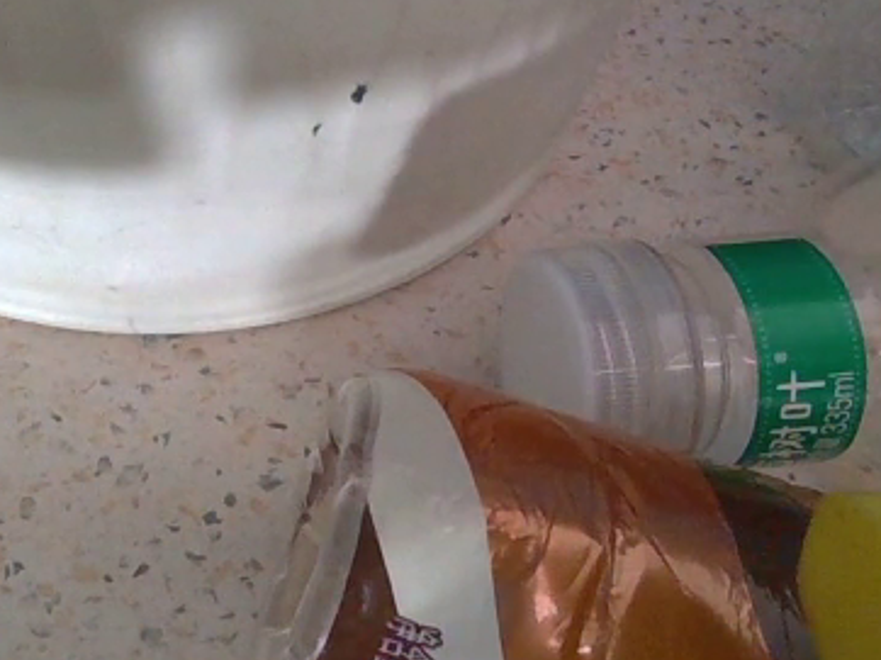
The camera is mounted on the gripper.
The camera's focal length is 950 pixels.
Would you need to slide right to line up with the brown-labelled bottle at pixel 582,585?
Yes
